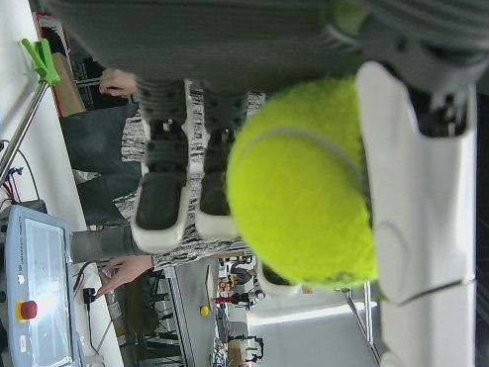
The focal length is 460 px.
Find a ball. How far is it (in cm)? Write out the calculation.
Location: (295, 170)
Opposite edges: (286, 91), (307, 283)
Apparent size = √((307 − 286)² + (283 − 91)²) = 193 px
Actual size ≈ 4.7 cm
Distance from the camera = focal length × actual size / apparent size = 460 × 4.7 / 193 = 11.2 cm
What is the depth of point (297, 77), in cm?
9.8
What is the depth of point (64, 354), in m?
0.781
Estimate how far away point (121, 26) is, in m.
0.085
